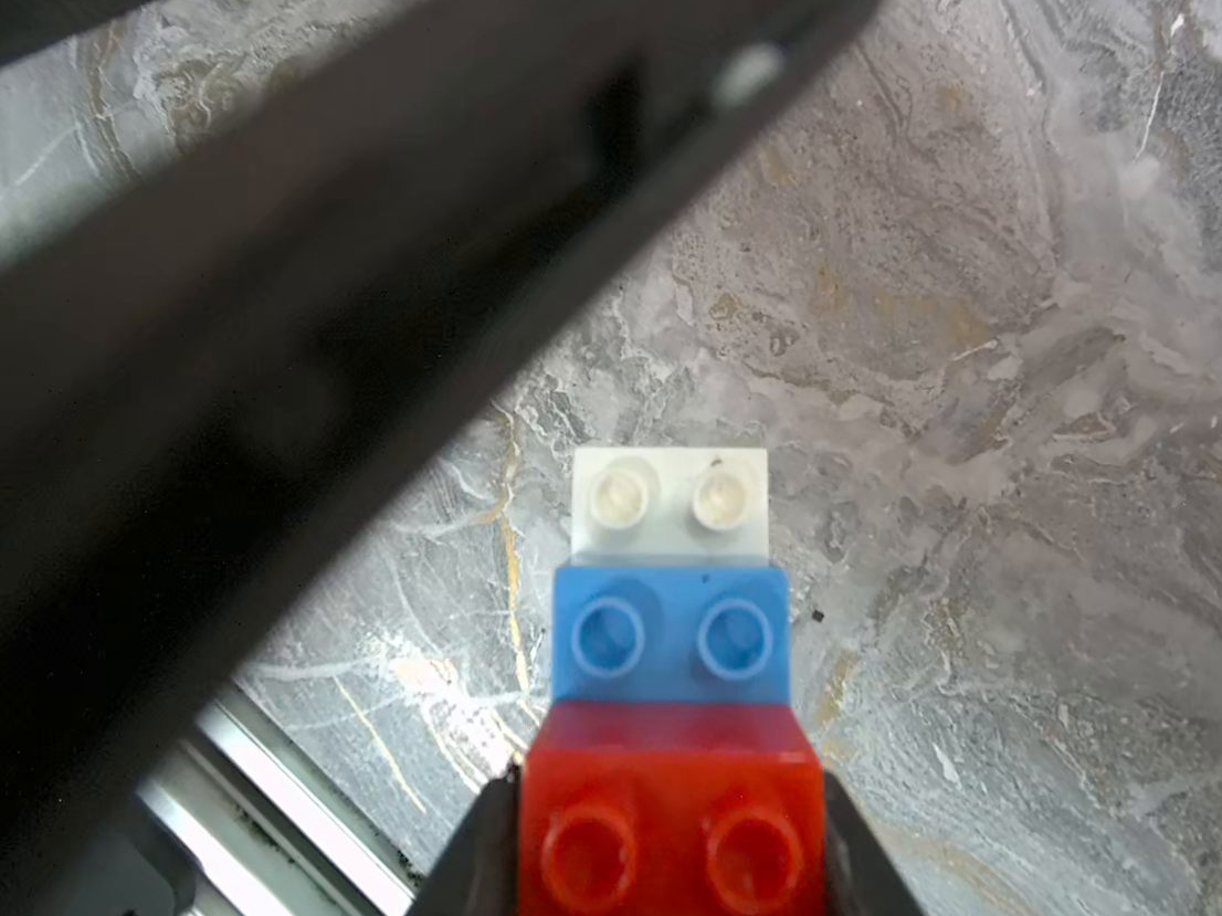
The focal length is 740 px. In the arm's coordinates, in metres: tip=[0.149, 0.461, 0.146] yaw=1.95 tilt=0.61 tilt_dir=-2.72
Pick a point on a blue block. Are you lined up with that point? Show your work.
Blue block: at (671, 633)
Going straight down, the gripper lands at: (670, 815)
Error right in the image ≈ 0.000 m
Error up in the image ≈ 0.022 m
Image right, in the arm's axes = (cos(yaw), sin(yaw)) = (cos(1.95), sin(1.95)) = (-0.370, 0.929)
Image up, in the arm's axes = (-sin(yaw), cos(yaw)) = (-0.929, -0.370)
Move = error right × image right + error up × image up = 0.000 × (-0.370, 0.929) + 0.022 × (-0.929, -0.370) = (-0.020, -0.008) m
Goal = tip + move = (0.149, 0.461) + (-0.020, -0.008) = (0.129, 0.453) m
Length of the move = √((-0.020)² + (-0.008)²) = 0.022 m
Lined up (within 0.02 m)? 0.022 ≥ 0.02, so no
